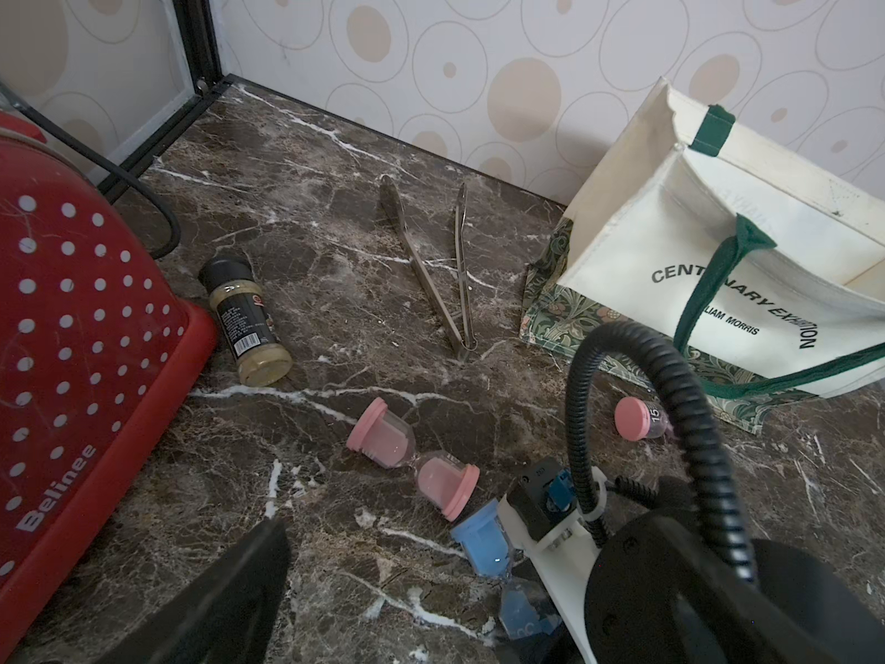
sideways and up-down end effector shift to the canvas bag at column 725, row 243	18.8 centimeters right, 1.9 centimeters up
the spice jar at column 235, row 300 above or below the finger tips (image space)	above
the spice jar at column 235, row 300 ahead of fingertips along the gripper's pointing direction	22.0 centimeters
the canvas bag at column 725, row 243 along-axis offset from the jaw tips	20.3 centimeters
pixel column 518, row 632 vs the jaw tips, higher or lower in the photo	lower
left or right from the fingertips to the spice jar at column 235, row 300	left
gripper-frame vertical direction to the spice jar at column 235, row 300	down
